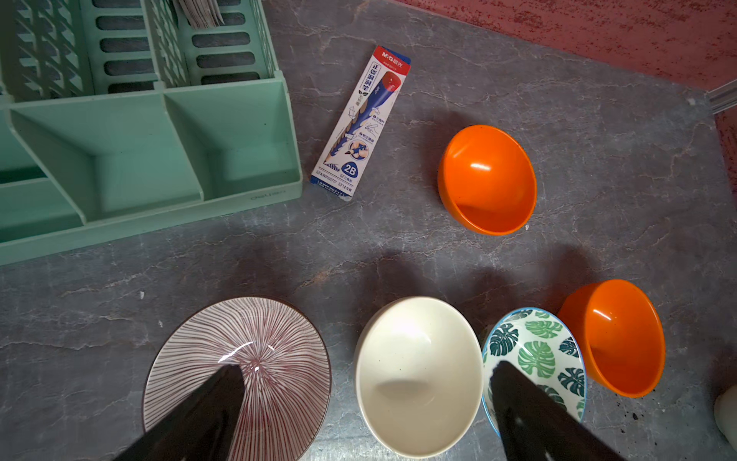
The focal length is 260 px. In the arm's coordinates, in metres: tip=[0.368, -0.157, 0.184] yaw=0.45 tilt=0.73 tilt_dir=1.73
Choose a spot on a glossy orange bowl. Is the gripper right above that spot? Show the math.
Glossy orange bowl: pixel (610, 317)
Going straight down, the gripper lands at: (323, 321)
Error right in the picture ≈ 0.342 m
Error up in the picture ≈ -0.003 m
Picture right, in the arm's axes = (cos(yaw), sin(yaw)) = (cos(0.45), sin(0.45)) = (0.900, 0.435)
Picture up, in the arm's axes = (-sin(yaw), cos(yaw)) = (-0.435, 0.900)
Move = error right * picture right + error up * picture up = 0.342 * (0.900, 0.435) + (-0.003) * (-0.435, 0.900) = (0.309, 0.146) m
Goal = tip + move = (0.368, -0.157) + (0.309, 0.146) = (0.677, -0.011) m
Length of the move = sqrt(0.309^2 + 0.146^2) = 0.342 m
Lined up (within 0.02 m)? 0.342 >= 0.02, so no
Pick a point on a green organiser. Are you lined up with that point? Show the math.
Green organiser: pixel (134, 148)
Going straight down, the gripper lands at: (323, 321)
Error right in the picture ≈ -0.164 m
Error up in the picture ≈ 0.136 m
Picture right, in the arm's axes = (cos(yaw), sin(yaw)) = (cos(0.45), sin(0.45)) = (0.900, 0.435)
Picture up, in the arm's axes = (-sin(yaw), cos(yaw)) = (-0.435, 0.900)
Move = error right * picture right + error up * picture up = -0.164 * (0.900, 0.435) + 0.136 * (-0.435, 0.900) = (-0.207, 0.051) m
Goal = tip + move = (0.368, -0.157) + (-0.207, 0.051) = (0.161, -0.106) m
Length of the move = sqrt((-0.207)^2 + 0.051^2) = 0.213 m
Lined up (within 0.02 m)? 0.213 >= 0.02, so no
